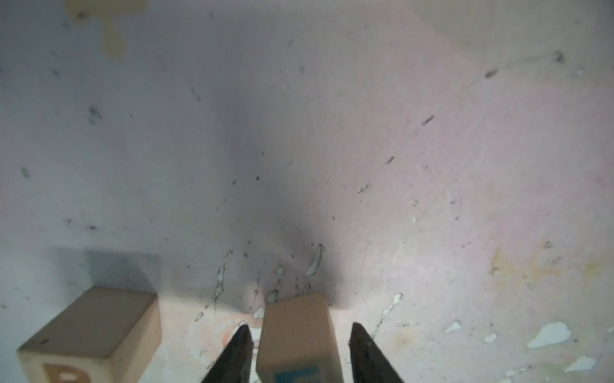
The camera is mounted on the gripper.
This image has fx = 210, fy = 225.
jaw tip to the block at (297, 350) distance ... 1.9 centimeters.
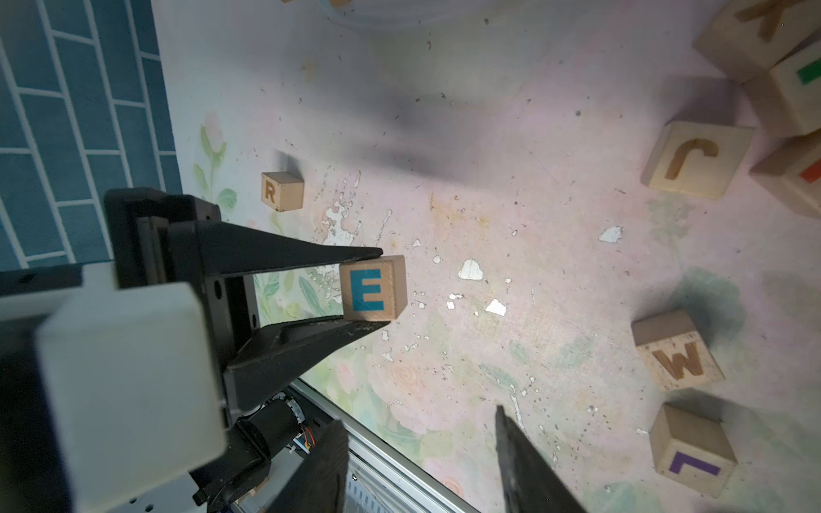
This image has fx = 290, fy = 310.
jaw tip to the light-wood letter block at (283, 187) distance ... 27.2 centimeters.
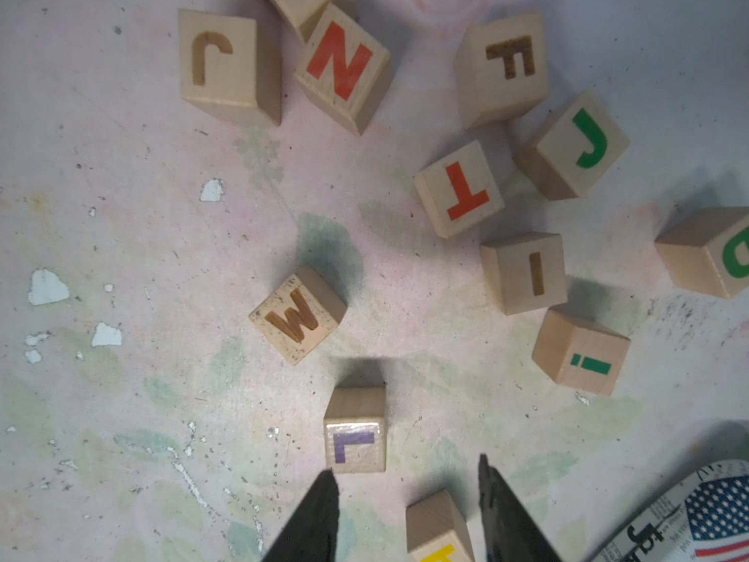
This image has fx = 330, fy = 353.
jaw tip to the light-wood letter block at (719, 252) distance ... 17.1 centimeters.
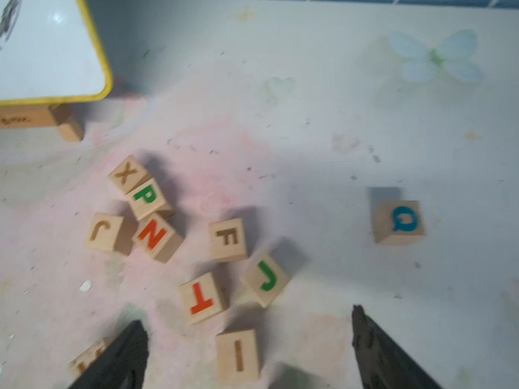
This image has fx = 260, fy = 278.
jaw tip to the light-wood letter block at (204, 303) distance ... 12.6 centimeters.
